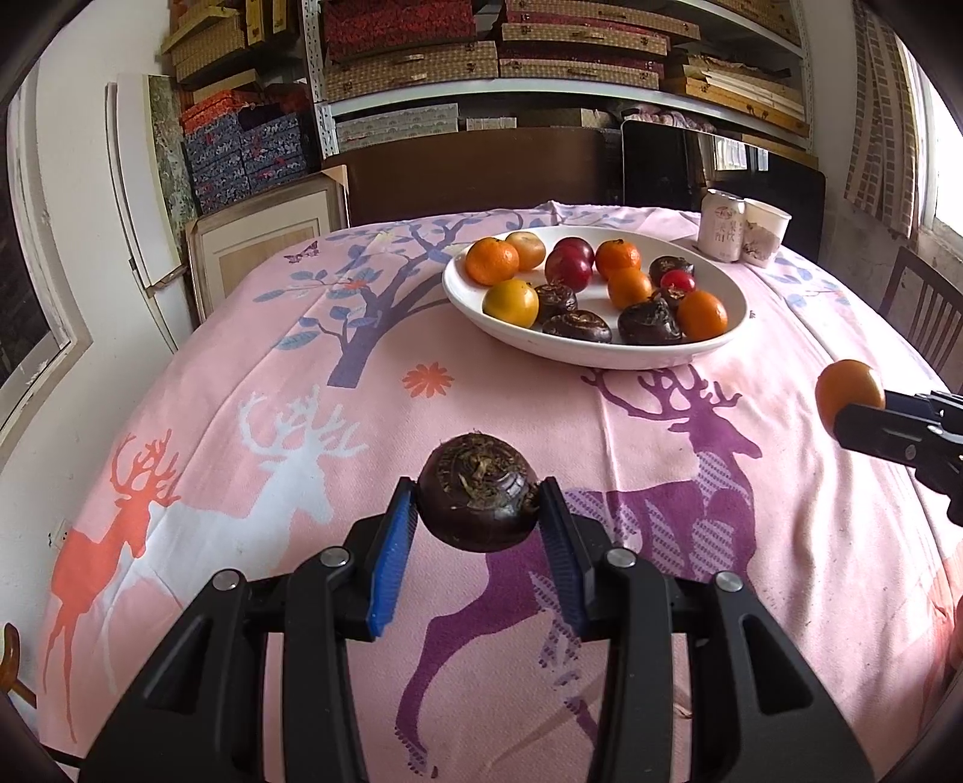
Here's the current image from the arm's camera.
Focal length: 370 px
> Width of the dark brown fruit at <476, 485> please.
Roughly 0.037 meters
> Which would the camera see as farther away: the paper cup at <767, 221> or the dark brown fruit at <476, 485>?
The paper cup
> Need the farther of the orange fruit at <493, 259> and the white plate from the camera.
The white plate
